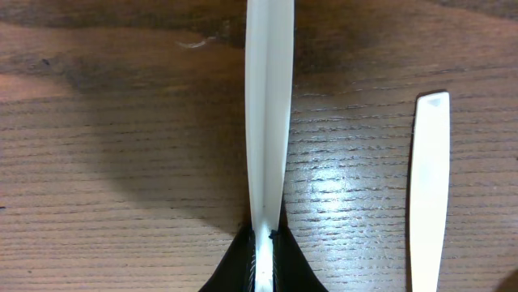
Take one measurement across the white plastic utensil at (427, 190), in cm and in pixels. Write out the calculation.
Actual span ≈ 1.2 cm
Endpoints: (410, 190), (448, 192)
Span in the image = sqrt((448 - 410)^2 + (192 - 190)^2) = 38 px
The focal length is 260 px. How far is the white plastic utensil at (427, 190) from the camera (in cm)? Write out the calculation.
Depth = focal length * actual span / span in the image = 260 * 1.2 / 38 = 8.2 cm
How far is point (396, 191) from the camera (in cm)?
8.6
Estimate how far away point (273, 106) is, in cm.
7.2
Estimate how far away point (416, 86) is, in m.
0.069
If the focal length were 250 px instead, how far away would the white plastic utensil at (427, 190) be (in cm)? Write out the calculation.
Depth = focal length * actual span / span in the image = 250 * 1.2 / 38 = 7.9 cm
